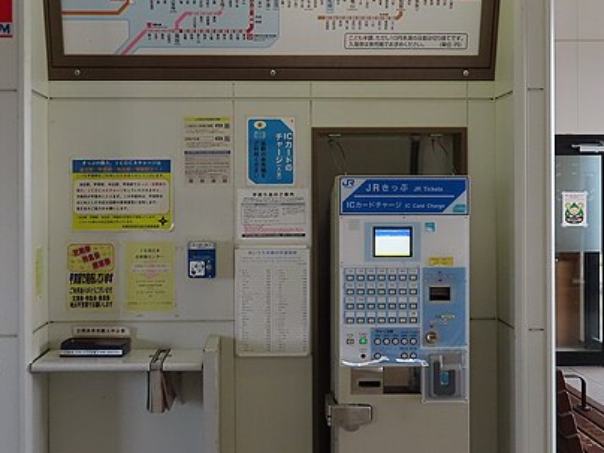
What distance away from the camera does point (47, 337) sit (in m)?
3.23

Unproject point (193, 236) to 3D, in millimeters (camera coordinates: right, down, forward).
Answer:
(-470, 43, 3271)

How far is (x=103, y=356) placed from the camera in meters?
3.09

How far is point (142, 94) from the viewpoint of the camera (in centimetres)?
323

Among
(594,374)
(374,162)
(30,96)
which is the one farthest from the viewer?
(594,374)

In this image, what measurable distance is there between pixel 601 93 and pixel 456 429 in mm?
5119

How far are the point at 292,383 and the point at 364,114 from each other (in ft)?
3.97

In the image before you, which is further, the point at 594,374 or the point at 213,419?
the point at 594,374

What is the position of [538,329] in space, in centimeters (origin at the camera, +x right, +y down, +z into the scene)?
(95, 41, 310)

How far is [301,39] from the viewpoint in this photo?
3229mm

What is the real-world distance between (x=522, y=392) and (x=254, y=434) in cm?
113

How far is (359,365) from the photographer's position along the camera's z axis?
3.05 m

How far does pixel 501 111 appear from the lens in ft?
10.7

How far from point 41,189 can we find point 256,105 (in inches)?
38.4

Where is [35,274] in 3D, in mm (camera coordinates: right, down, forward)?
(-1080, 192, 3050)

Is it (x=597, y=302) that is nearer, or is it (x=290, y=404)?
(x=290, y=404)

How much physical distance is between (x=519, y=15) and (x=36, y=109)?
1998mm

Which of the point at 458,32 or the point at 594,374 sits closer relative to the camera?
the point at 458,32

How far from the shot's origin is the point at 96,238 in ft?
10.7

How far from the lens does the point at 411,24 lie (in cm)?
326

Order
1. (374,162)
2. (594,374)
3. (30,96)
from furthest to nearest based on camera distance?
(594,374), (374,162), (30,96)

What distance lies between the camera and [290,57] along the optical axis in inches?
127

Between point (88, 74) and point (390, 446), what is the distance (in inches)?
78.3
